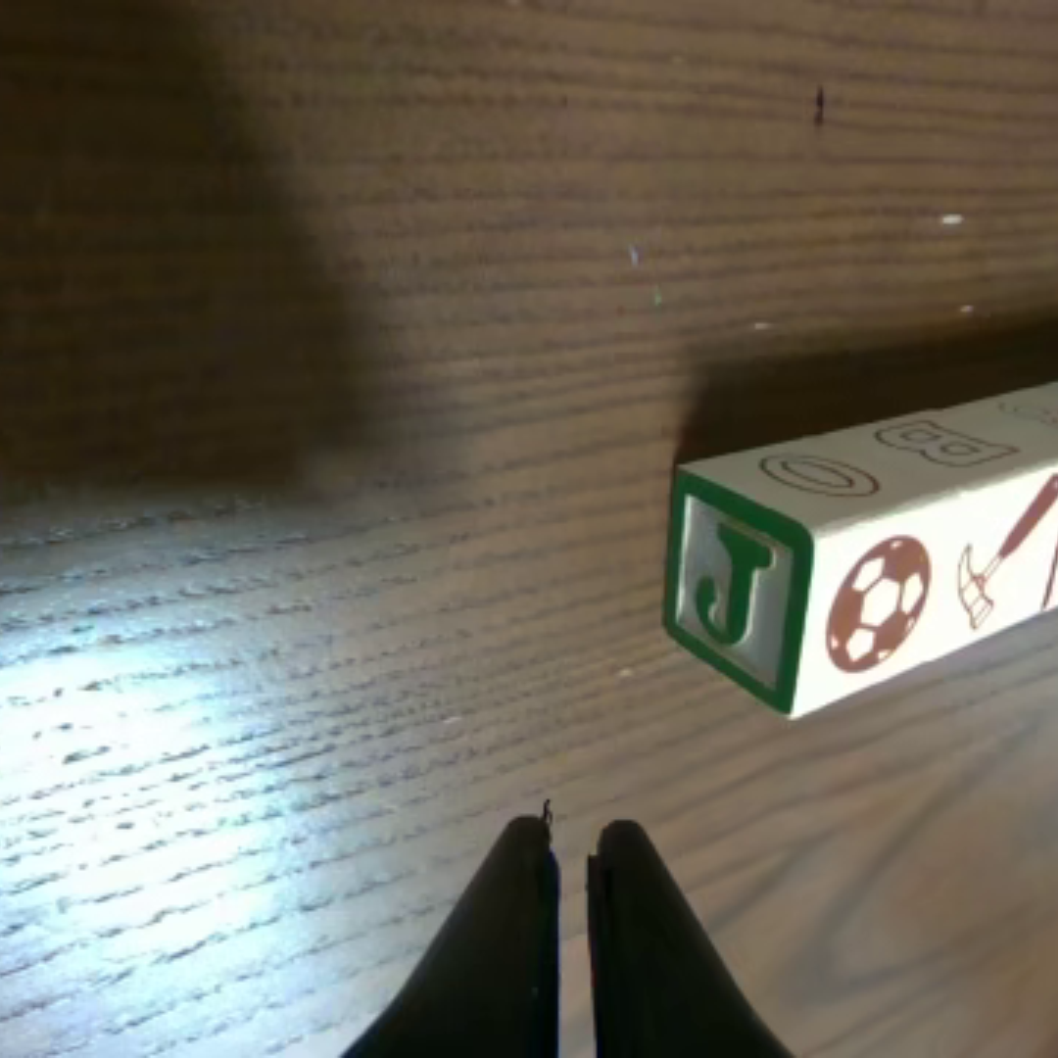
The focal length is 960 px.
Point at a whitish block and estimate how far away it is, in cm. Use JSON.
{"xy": [877, 539], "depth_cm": 13.0}
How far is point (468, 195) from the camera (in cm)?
11.2
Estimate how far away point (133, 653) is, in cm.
10.8
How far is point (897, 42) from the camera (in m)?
0.14
